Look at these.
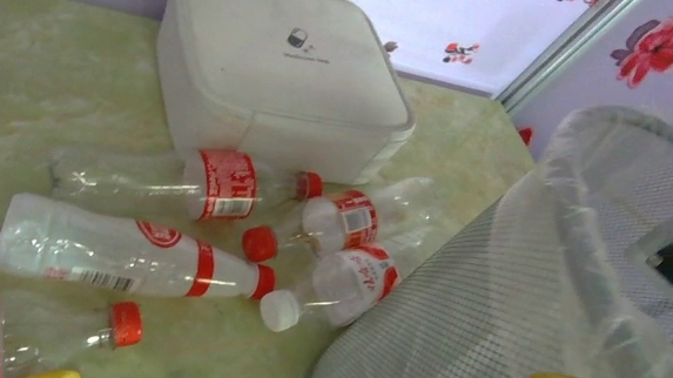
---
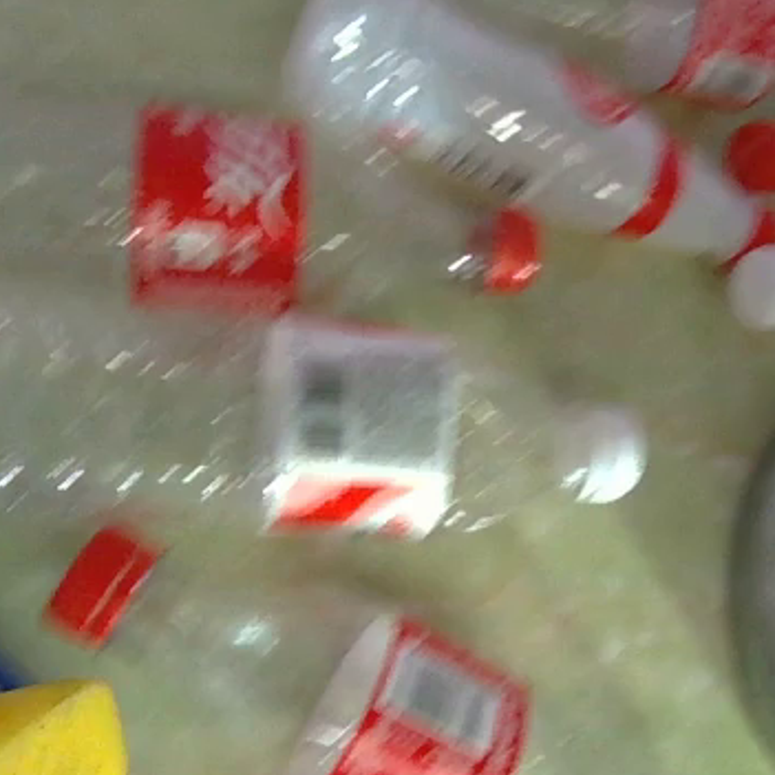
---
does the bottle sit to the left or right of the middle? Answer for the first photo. left
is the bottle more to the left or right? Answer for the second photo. right
